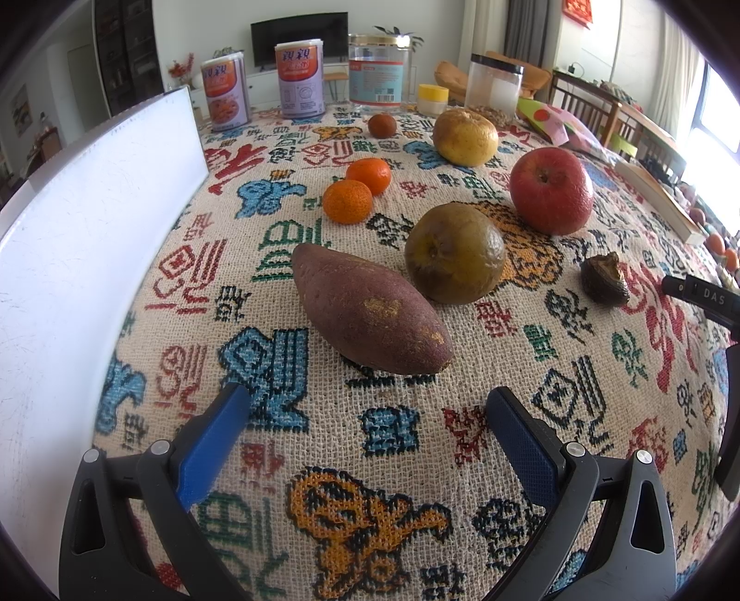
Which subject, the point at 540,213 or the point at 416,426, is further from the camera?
the point at 540,213

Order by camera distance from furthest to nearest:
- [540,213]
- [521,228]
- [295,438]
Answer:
[521,228] → [540,213] → [295,438]

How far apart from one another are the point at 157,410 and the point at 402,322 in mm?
121

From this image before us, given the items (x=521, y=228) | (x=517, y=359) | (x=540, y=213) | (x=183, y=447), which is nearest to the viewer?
(x=183, y=447)

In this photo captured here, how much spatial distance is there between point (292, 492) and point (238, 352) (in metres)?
0.069

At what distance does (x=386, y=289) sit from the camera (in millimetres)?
100

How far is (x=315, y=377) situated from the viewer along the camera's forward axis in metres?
0.119

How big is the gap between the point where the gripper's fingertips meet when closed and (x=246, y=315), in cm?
6.9

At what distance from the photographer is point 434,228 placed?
0.120 metres

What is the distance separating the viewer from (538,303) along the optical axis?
5.72 inches

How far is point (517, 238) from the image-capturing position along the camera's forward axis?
17.8 centimetres

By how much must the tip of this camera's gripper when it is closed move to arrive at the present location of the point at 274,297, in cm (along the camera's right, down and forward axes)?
(-4.8, -3.9, 1.4)

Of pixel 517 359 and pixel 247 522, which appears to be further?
pixel 517 359

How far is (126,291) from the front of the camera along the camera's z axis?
134mm

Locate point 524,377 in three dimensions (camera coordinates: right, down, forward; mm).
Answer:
(75, 34, 118)

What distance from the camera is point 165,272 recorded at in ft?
0.513

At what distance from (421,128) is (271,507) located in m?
0.391

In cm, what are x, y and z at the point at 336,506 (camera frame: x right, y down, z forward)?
(-1.1, 7.5, 8.7)

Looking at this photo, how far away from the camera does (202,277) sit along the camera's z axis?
154mm

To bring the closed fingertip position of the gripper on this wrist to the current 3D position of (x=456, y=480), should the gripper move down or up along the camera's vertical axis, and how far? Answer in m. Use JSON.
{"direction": "down", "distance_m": 0.032}

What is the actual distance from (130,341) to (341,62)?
2808 millimetres

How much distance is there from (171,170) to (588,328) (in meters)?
0.318

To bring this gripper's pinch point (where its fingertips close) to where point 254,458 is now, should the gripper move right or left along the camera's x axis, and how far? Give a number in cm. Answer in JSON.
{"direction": "left", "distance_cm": 4.5}

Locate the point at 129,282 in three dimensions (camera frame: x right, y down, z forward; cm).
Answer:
(-15.2, -1.5, 13.6)

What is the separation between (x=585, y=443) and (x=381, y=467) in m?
0.100

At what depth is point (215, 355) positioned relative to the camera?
0.124 m

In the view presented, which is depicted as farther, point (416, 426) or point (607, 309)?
point (607, 309)
